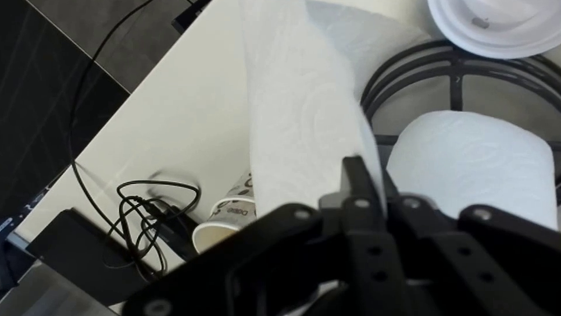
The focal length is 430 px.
How far off is the surface at x=44, y=54 from whoever took this picture? Use a full sentence.
Answer:
In this image, the depth of the surface at x=44, y=54 is roughly 206 cm.
From where this photo was taken, how far away is the surface at x=24, y=162? Use a full sentence.
Answer:
From the look of it, the surface at x=24, y=162 is 301 cm from the camera.
Please report the distance between the lens and the surface at x=41, y=312. Use a full sentence.
Answer:
From the viewpoint of this photo, the surface at x=41, y=312 is 106 cm away.
